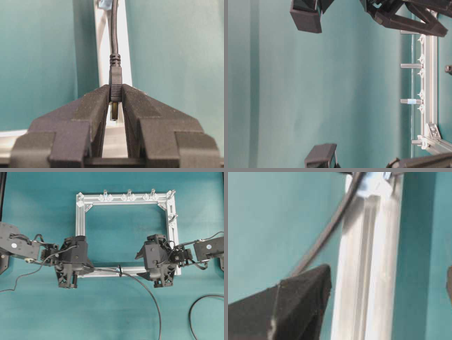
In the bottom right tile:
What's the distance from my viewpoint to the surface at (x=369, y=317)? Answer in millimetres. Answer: Estimated at 224mm.
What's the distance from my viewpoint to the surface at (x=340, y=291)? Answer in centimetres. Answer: 23cm.
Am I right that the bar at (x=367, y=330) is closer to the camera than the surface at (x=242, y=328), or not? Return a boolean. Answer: false
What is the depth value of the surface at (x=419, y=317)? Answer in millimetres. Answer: 241mm.
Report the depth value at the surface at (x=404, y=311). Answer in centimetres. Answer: About 24cm.
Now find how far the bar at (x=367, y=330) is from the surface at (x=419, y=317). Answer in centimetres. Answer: I'd say 3cm.
